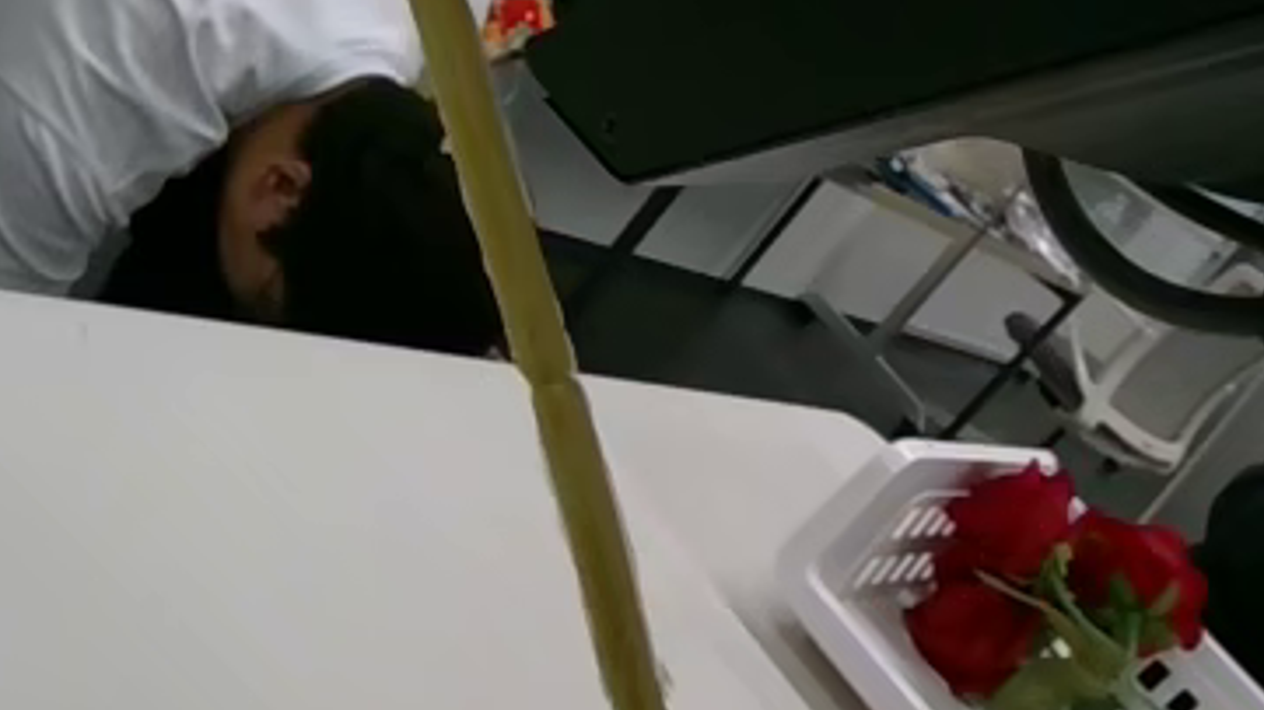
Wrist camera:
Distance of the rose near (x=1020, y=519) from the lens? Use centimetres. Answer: ~78.8 cm.
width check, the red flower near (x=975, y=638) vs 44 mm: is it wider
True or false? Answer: True.
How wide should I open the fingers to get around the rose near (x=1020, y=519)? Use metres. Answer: ~0.066 m.
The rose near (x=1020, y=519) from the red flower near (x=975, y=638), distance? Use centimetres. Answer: ~7.3 cm.
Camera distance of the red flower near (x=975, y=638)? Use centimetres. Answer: ~78.7 cm.
